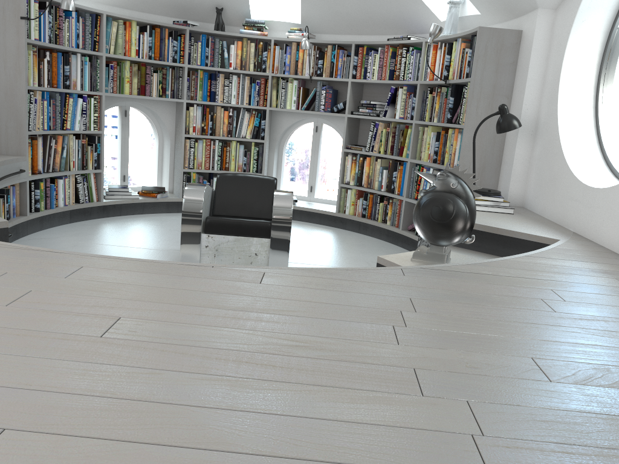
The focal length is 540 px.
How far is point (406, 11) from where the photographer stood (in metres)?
5.38

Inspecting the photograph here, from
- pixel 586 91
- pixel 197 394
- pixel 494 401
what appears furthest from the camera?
pixel 586 91

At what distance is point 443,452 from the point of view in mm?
988

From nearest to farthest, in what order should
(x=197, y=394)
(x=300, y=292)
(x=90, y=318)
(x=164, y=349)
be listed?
(x=197, y=394), (x=164, y=349), (x=90, y=318), (x=300, y=292)

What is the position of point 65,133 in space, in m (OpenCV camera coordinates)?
(-2.37, -0.80, 5.21)

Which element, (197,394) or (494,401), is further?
(494,401)

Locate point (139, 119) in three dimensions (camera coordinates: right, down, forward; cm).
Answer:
(-759, -430, 2398)

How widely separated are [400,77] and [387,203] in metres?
1.31

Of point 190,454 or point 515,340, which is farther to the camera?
point 515,340

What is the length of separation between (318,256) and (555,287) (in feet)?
9.48

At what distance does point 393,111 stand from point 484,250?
272cm

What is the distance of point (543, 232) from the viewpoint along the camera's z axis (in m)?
3.21

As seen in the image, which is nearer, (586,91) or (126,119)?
(586,91)

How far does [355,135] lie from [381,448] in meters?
5.33

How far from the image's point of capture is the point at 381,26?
5.78m

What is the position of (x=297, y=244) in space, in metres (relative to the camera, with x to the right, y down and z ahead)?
(-0.11, 0.28, 5.20)

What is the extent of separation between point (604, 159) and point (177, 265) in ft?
9.74

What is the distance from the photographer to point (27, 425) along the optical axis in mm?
958

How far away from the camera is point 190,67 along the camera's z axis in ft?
19.3

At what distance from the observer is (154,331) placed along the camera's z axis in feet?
4.56

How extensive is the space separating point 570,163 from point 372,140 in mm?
2520

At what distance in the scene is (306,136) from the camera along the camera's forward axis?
29.3 meters

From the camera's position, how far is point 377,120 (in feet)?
19.8
